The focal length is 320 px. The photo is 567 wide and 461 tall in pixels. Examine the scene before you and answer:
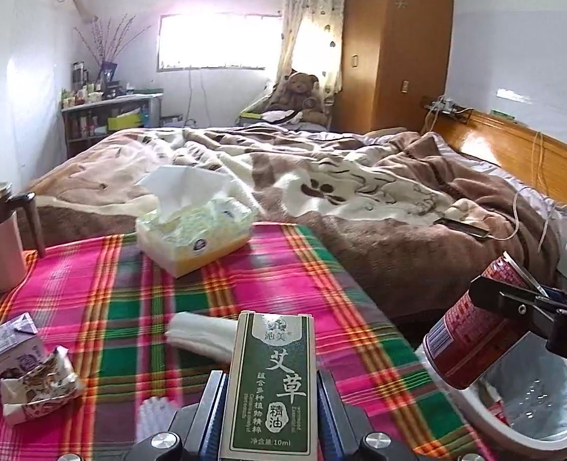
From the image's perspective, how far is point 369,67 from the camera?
6.593 ft

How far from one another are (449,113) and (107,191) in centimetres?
186.1

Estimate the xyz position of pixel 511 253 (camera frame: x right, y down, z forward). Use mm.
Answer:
(628, 29, 734)

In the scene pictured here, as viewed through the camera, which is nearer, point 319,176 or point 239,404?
point 239,404

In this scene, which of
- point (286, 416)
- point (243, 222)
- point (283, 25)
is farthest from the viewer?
point (283, 25)

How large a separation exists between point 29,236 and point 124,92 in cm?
218.0

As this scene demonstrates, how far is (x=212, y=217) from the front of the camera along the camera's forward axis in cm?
40.6

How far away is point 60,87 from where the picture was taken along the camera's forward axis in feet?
5.919

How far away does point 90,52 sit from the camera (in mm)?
2021

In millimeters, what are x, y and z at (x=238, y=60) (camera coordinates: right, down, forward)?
(-357, -1467, 2467)

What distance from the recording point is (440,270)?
26.44 inches

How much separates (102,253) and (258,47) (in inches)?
102.03

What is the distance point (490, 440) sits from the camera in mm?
206

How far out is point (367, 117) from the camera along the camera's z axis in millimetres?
2114

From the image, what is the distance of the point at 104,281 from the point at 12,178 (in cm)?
168.2

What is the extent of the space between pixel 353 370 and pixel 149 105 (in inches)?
92.71

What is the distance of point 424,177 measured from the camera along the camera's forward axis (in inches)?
48.80

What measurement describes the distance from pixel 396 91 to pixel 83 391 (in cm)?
227.7

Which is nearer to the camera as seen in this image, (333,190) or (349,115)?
(333,190)

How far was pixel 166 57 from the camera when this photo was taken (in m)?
2.308

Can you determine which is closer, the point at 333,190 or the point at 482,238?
the point at 482,238

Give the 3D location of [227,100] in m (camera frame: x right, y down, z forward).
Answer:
(-0.456, -1.126, 2.579)

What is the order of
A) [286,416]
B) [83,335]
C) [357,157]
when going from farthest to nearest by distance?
1. [357,157]
2. [83,335]
3. [286,416]
